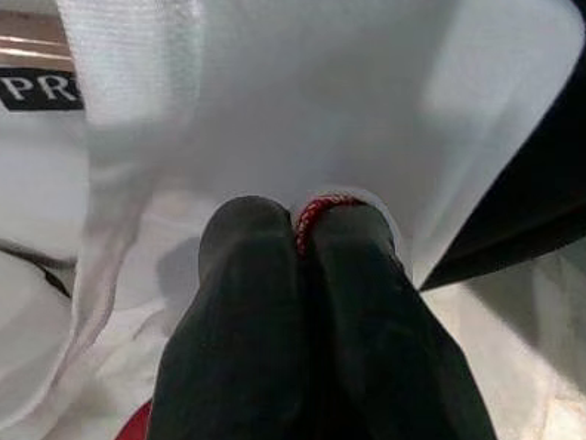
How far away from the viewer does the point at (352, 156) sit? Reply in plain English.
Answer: That's 11.4 cm.
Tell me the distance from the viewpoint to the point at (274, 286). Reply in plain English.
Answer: Around 6.7 cm.
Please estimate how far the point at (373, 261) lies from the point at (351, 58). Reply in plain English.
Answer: Roughly 4.1 cm in a straight line.
